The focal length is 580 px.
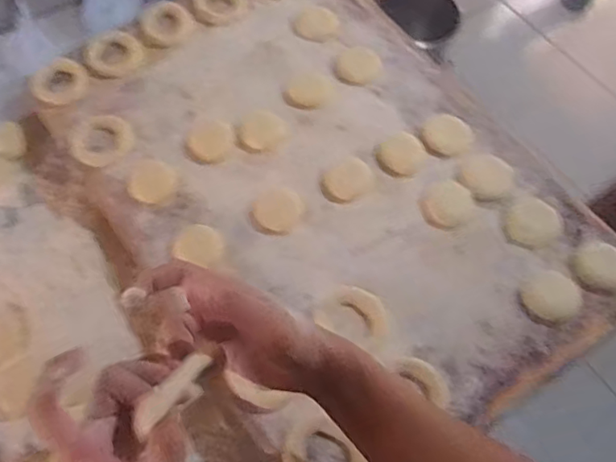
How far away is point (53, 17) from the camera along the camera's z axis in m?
1.838

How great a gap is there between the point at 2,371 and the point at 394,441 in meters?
0.377

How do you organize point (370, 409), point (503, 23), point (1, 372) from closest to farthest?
1. point (370, 409)
2. point (1, 372)
3. point (503, 23)

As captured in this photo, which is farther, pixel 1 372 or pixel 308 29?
pixel 308 29

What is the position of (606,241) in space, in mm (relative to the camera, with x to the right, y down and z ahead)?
(302, 9, 651)

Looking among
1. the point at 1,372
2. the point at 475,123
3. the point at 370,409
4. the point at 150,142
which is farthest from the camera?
the point at 475,123

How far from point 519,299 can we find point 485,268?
0.137ft

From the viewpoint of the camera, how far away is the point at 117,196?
23.34 inches

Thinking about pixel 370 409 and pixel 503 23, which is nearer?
pixel 370 409

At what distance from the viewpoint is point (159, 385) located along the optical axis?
35.7cm

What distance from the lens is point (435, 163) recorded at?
0.660m

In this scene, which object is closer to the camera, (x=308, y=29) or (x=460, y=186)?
(x=460, y=186)

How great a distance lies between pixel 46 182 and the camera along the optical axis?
639mm

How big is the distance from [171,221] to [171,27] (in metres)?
0.269

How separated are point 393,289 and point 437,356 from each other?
0.073m

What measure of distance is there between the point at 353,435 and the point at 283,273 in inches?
7.34

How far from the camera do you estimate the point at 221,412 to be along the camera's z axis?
1.849 feet

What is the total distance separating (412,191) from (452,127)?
3.92 inches

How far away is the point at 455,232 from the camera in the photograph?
0.631 metres

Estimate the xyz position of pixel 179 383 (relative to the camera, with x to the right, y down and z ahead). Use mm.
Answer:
(-82, 96, 361)

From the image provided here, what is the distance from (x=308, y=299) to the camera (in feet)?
1.922

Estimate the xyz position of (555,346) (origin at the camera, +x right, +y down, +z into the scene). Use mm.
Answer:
(229, 108, 599)

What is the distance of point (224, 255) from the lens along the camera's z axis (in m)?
0.573
